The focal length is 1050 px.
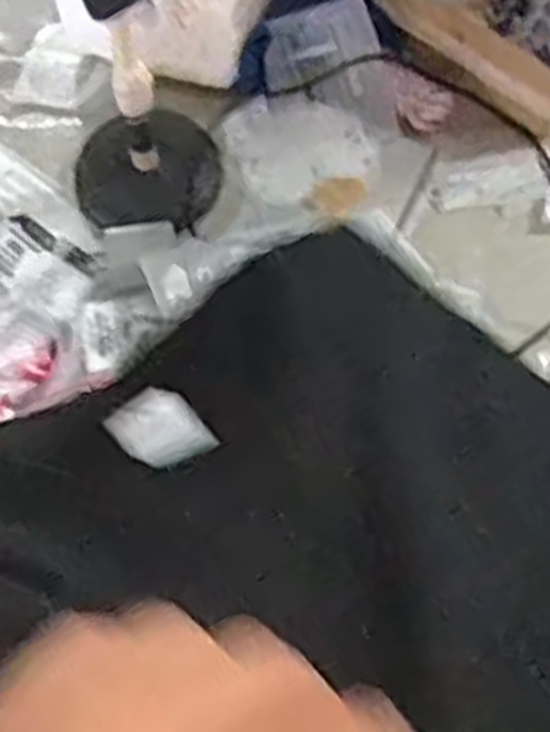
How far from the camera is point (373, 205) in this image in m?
0.76

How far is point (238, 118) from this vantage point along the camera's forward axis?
78.1 centimetres

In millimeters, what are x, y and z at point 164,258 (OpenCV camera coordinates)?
(-75, -73, 702)

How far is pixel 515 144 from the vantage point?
0.78 m

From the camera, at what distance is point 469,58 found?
30.62 inches

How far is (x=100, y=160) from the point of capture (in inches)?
29.94

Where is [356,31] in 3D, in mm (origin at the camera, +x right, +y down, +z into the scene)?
(60, -250, 775)

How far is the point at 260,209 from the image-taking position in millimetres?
747

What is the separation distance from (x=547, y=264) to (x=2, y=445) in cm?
44.9

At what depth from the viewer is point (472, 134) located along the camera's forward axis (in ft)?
2.58

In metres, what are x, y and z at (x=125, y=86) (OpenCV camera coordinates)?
(-0.097, -0.182, 0.669)

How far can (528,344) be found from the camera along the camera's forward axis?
70.3cm

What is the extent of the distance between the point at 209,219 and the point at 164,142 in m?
0.07

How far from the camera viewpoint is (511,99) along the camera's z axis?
77.8 cm
